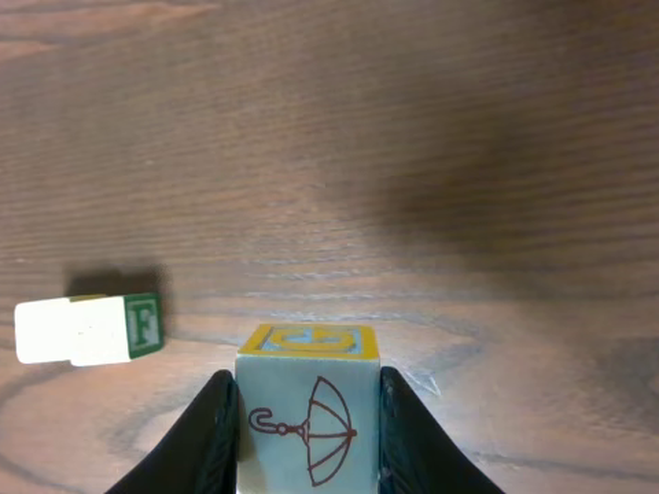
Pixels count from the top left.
Q: What depth does the camera see the spot at (x=463, y=70) at?
A: about 205 millimeters
Q: How far are the spot at (x=297, y=331) and the spot at (x=475, y=135) from each other?
A: about 140 millimeters
Q: Which one is less deep in the scene, the spot at (x=297, y=331) or the spot at (x=475, y=135)?
A: the spot at (x=297, y=331)
